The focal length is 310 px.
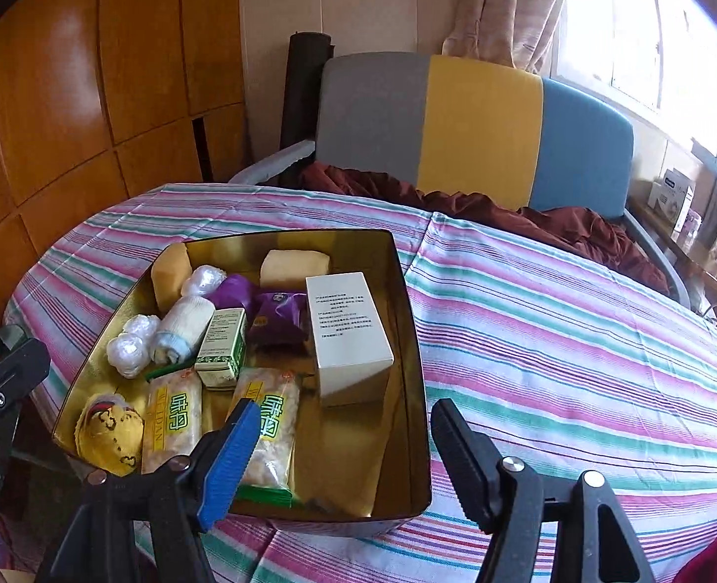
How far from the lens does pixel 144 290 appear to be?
27.7cm

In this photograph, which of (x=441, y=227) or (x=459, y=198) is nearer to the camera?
(x=441, y=227)

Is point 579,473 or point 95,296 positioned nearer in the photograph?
point 579,473

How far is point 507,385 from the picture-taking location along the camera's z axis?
0.24 meters

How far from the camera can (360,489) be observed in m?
0.17

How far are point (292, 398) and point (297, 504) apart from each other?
0.08 metres

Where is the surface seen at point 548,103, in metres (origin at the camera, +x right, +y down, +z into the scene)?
(0.612, -0.620, 0.698)

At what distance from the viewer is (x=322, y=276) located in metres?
0.26

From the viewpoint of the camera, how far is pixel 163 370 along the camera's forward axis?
216mm

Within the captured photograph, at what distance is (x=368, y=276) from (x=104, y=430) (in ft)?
0.99

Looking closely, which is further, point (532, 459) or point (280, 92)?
point (280, 92)

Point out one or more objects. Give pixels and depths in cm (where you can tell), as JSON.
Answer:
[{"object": "green carton", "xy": [223, 346], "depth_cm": 22.4}, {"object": "white box", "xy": [349, 336], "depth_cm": 20.9}, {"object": "gold tin", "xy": [409, 351]}]

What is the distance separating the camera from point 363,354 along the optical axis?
7.78 inches

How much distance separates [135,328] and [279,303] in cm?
15.0

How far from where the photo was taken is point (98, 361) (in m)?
0.19

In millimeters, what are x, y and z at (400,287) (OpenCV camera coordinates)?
(37, -3, 265)

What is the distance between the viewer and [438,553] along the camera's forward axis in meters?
0.13

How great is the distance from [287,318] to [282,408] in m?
0.09
